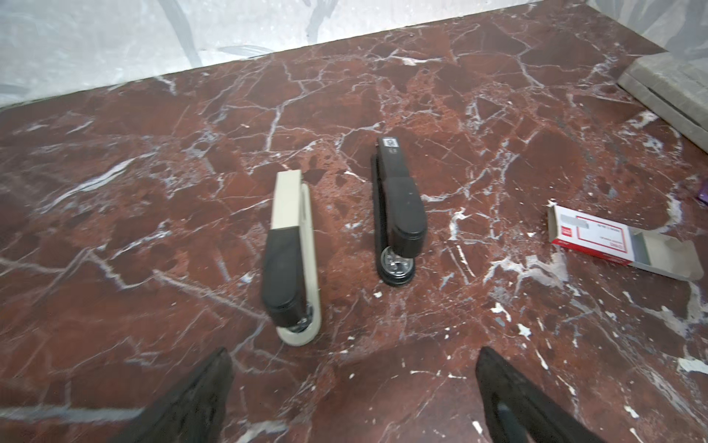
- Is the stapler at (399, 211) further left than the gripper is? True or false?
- False.
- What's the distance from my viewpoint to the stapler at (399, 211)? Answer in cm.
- 19.1 cm.
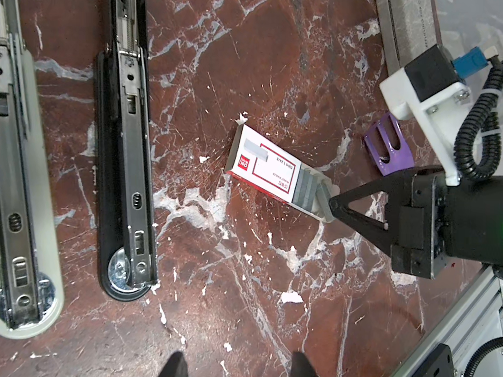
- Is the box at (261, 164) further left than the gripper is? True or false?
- False.
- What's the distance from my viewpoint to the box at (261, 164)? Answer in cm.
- 25.9 cm.
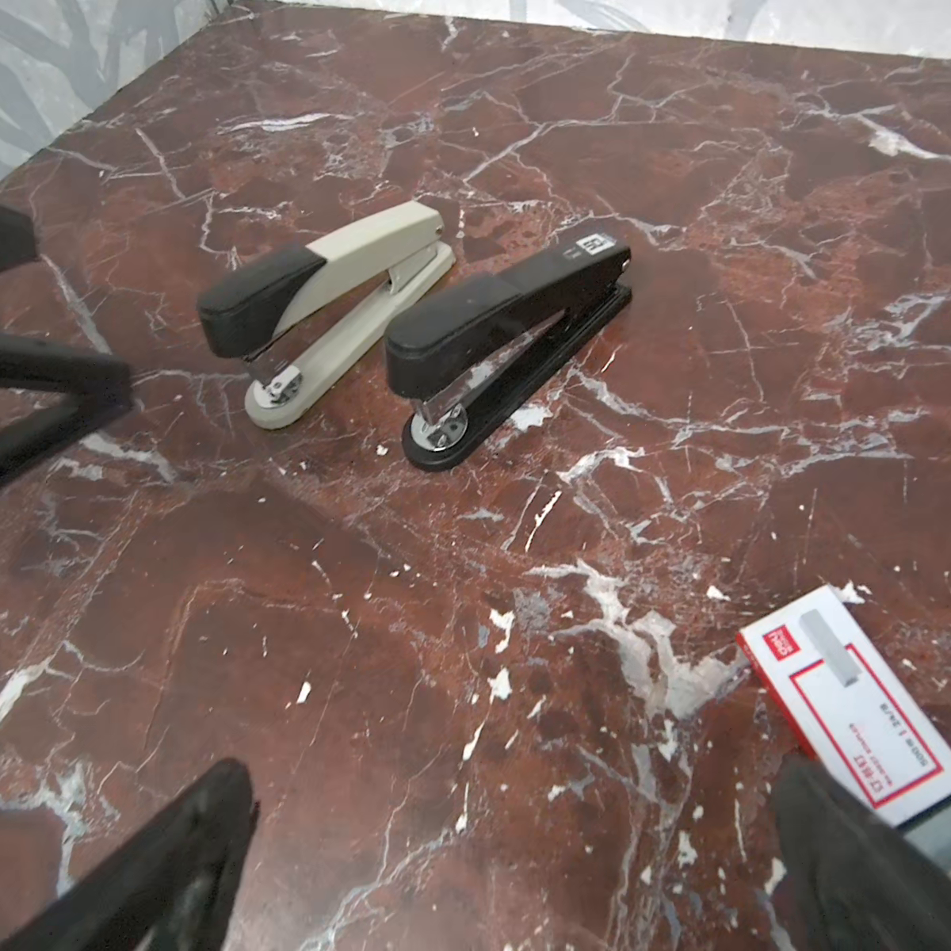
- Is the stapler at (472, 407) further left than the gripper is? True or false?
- True.
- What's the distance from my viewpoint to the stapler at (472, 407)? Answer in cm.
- 27.5 cm.
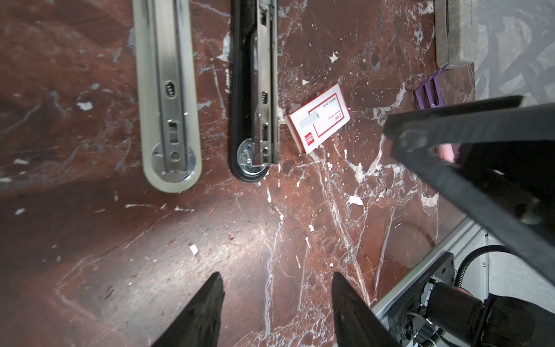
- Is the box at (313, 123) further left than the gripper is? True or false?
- False.
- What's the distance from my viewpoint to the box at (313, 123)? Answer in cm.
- 19.4 cm.
